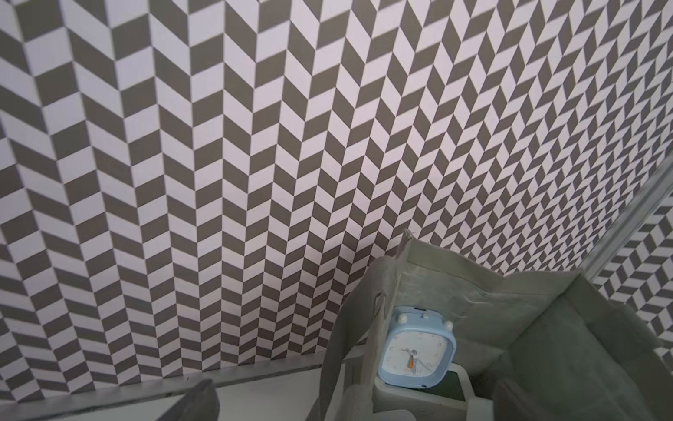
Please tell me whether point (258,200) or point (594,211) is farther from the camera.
point (594,211)

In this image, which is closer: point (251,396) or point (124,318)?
point (124,318)

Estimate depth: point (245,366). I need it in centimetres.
45.7 cm

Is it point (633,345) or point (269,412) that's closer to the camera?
point (633,345)

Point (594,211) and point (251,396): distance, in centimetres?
70.5 cm

